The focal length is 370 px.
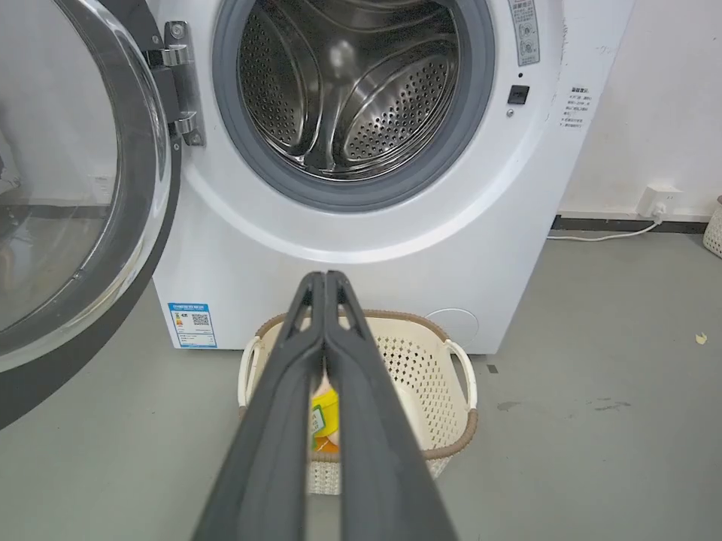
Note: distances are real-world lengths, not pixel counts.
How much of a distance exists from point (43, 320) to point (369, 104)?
66.2 centimetres

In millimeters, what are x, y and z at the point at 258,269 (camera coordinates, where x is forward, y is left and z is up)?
(565, 162, 1)

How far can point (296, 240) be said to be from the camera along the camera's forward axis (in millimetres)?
557

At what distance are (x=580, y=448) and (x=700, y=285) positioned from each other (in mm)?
712

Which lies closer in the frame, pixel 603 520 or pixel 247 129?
pixel 247 129

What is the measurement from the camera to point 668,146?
105.8 centimetres

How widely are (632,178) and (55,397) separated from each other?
1.513 m

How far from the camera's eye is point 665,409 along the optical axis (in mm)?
678

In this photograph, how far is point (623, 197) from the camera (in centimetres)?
114.7

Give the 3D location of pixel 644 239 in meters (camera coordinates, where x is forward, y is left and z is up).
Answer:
(1.184, -0.887, 0.098)

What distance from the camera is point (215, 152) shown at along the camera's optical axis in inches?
18.61

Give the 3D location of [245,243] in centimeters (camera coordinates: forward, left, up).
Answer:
(53.6, 17.3, 3.9)

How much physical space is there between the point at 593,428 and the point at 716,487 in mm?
181

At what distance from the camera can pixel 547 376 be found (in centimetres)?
72.5

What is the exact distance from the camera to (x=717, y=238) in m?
1.122

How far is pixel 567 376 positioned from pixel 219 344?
2.166 feet

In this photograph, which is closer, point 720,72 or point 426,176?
point 426,176

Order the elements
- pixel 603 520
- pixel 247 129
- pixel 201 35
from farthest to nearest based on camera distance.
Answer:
pixel 603 520 > pixel 247 129 > pixel 201 35

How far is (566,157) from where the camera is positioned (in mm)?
488

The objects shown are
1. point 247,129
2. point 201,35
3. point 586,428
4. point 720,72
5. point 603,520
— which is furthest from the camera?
point 720,72

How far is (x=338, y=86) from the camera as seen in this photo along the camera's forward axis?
763 millimetres

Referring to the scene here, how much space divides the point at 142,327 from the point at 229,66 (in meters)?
0.576
